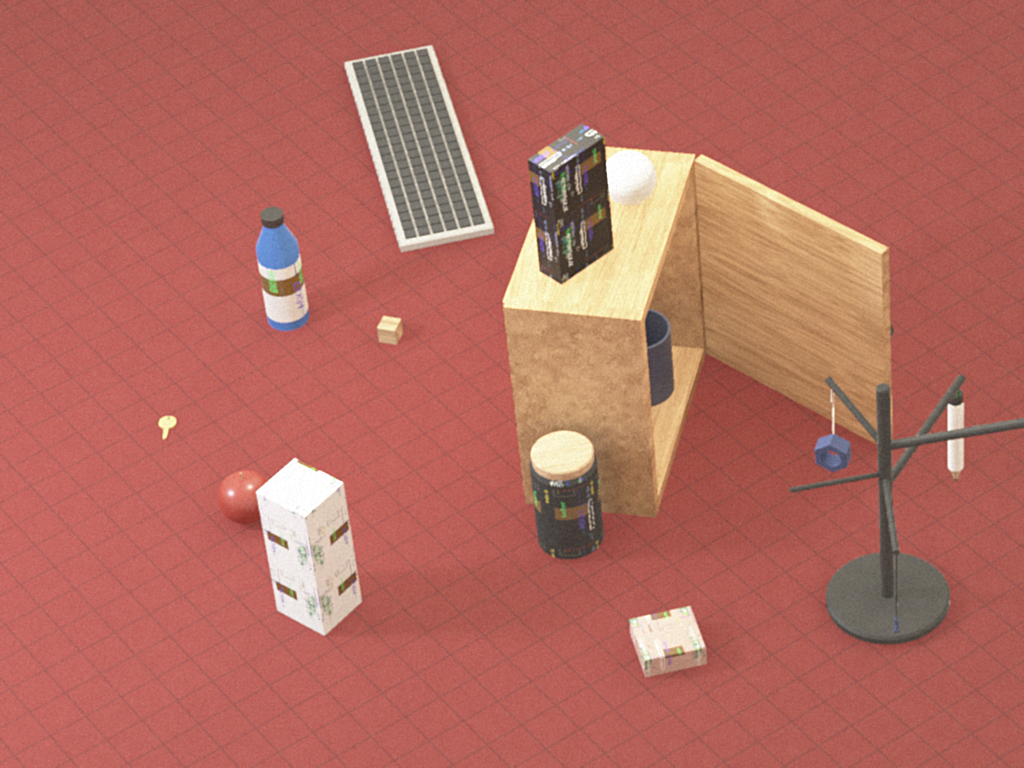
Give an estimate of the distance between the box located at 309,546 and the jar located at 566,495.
1.1 ft

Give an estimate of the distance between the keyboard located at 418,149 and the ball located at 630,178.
2.4 ft

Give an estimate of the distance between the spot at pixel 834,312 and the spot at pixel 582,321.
1.2 ft

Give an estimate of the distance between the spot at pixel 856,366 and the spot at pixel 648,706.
1.8 ft

